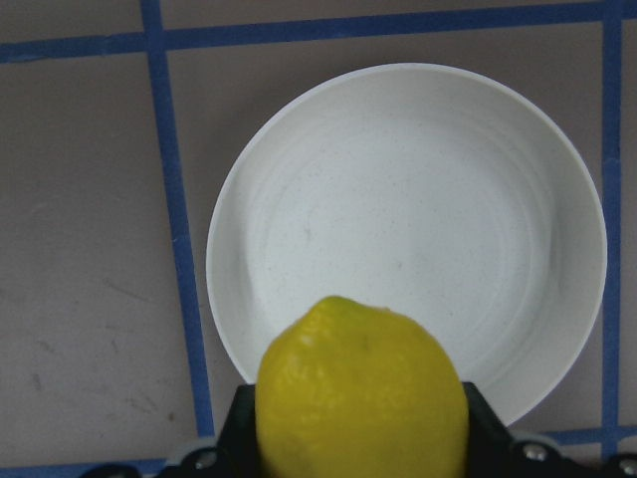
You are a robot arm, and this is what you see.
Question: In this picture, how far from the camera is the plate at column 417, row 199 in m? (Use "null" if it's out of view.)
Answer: 0.246 metres

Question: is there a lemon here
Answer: Yes

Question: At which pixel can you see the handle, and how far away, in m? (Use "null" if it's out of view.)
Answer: null

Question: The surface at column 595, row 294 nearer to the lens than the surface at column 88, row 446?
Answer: Yes

